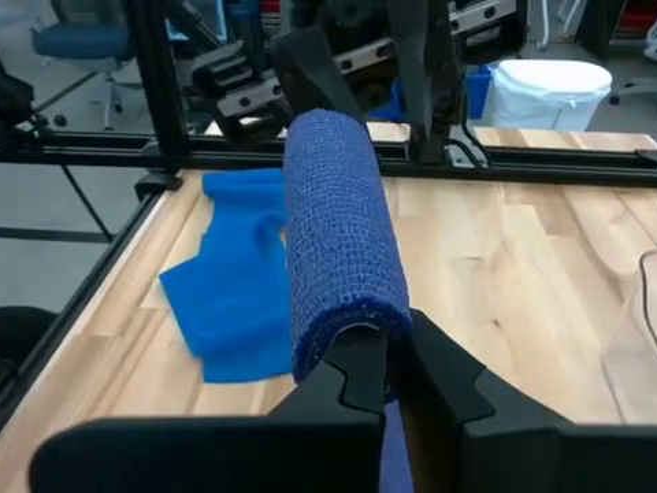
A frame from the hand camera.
Query: Range to the point at (323, 375)? Report lengths in cm.
Result: 6.9 cm
Query: Range to the point at (251, 237)? Report lengths in cm.
Result: 48.4 cm
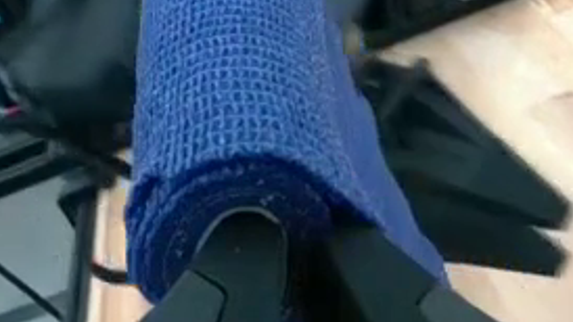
Query: Range to the point at (32, 178)? Report lengths in cm.
Result: 68.4 cm
Query: Range to the point at (565, 13)? Report lengths in cm.
Result: 62.2 cm
